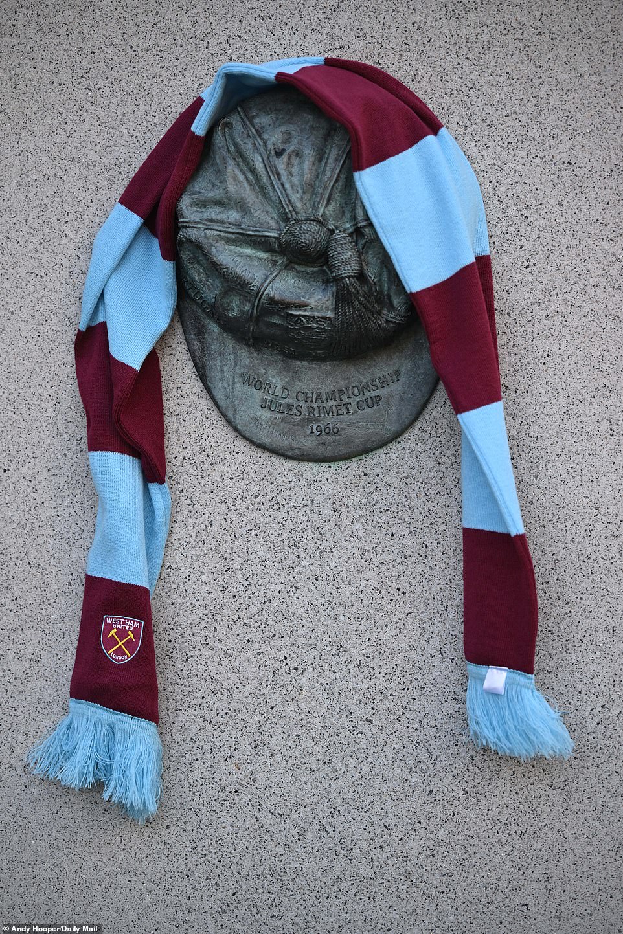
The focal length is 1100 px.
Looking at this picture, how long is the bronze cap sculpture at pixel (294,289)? 362 millimetres
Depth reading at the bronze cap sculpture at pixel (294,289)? 1068 millimetres
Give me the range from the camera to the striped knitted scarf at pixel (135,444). 1103 millimetres
